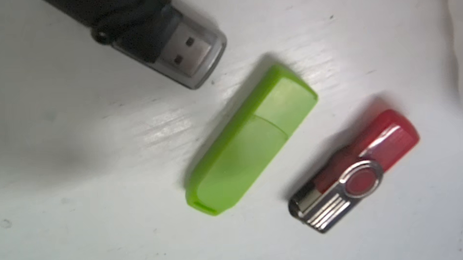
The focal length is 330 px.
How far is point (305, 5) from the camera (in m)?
0.101
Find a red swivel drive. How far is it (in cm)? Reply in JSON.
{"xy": [354, 171], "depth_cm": 12.3}
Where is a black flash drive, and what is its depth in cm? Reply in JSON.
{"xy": [115, 3], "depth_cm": 8.6}
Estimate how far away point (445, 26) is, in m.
0.111
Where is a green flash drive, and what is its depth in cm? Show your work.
Position in the image: (251, 139)
Edge pixels: (197, 210), (299, 77)
Size in pixels = √((299 − 197)² + (210 − 77)²) = 168 px
Actual size ≈ 5.9 cm
Distance = focal length × actual size ÷ size in pixels = 330 × 5.9 ÷ 168 = 11.6 cm
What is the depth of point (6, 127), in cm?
10.3
